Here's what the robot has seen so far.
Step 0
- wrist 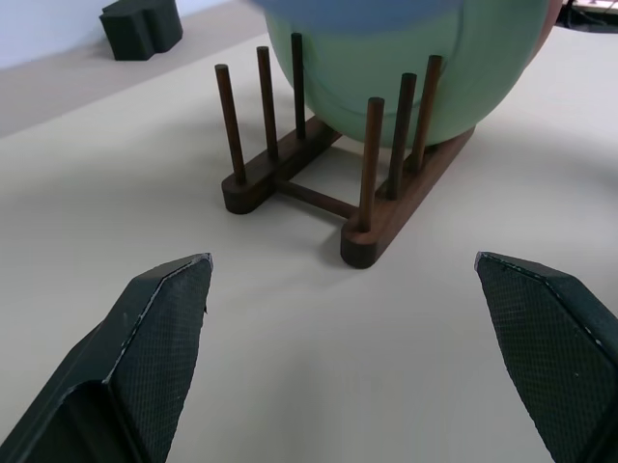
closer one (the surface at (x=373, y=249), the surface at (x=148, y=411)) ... the surface at (x=148, y=411)
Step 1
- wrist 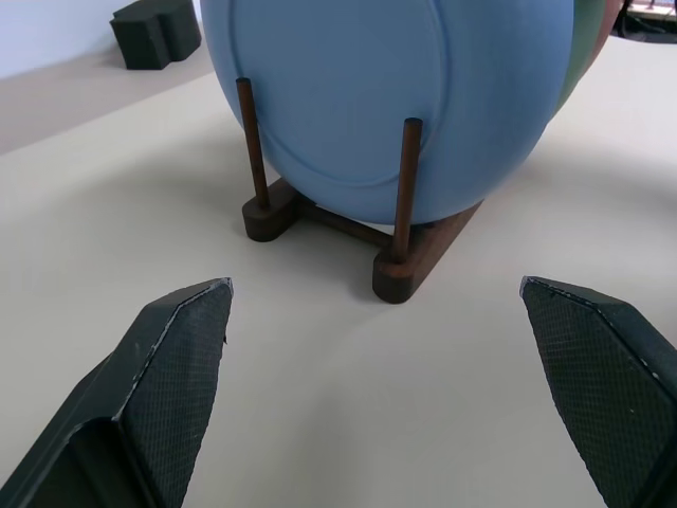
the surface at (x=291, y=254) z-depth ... 0.254 m
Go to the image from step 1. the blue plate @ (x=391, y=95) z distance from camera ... 0.173 m
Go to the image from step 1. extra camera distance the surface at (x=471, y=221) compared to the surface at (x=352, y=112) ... 0.081 m
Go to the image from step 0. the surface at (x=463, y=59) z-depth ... 0.210 m
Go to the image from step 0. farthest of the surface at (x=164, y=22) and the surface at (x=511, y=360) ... the surface at (x=164, y=22)
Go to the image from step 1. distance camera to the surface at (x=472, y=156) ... 0.177 m
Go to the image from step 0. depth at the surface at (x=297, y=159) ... 0.296 m
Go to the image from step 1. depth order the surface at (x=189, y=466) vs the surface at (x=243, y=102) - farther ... the surface at (x=243, y=102)
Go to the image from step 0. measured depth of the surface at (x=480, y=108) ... 0.234 m
